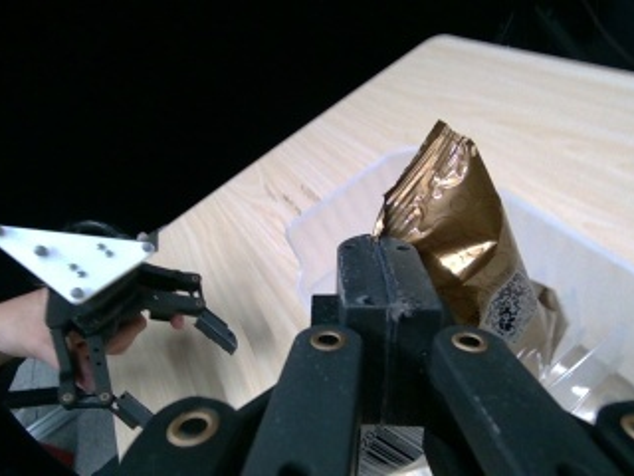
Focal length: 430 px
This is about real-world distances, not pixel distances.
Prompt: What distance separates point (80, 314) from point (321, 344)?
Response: 12 in

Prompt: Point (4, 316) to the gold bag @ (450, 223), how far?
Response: 15 in

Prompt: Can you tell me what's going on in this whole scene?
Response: A black gripper in the foreground is closed at the edge of a shiny gold-brown packet, which sits in a clear plastic container on a light wood table. On the left, a person's hand is by another black jointed gripper with a white plate on top. The background is mostly dark.

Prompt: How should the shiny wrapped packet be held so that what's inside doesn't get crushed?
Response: Gently, by its crimped end

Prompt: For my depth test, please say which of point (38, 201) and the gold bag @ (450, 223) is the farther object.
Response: point (38, 201)

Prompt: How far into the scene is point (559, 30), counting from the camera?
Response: 44 in

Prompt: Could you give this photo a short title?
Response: Gripper Grasping a Shiny Packet

